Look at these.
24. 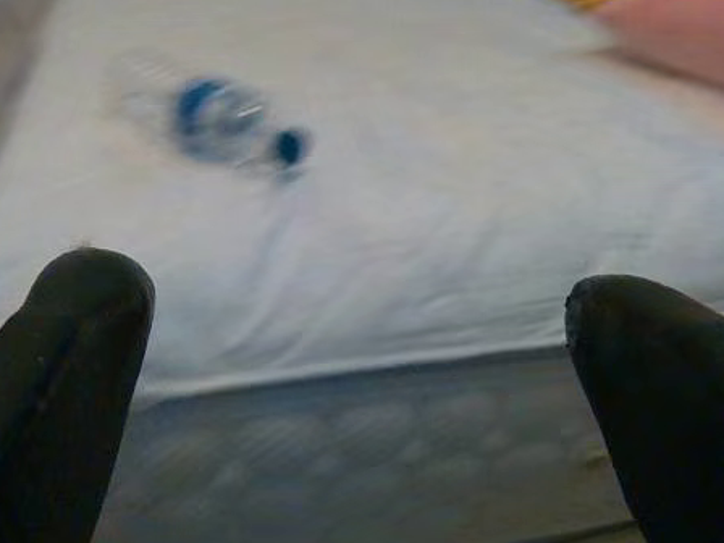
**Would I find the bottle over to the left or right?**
left

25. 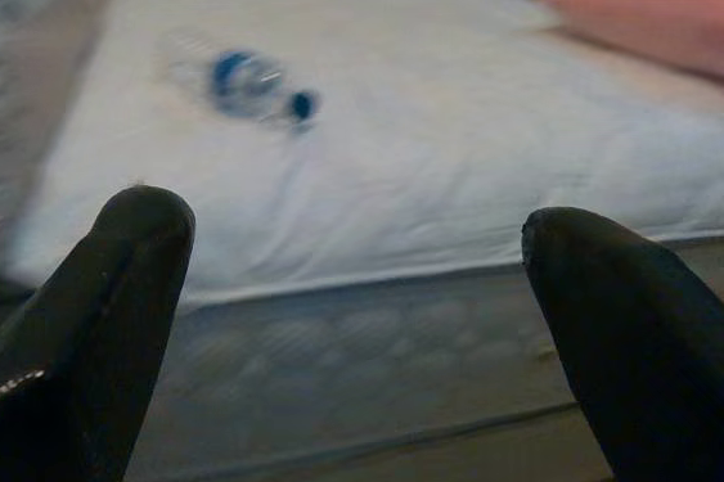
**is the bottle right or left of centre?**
left

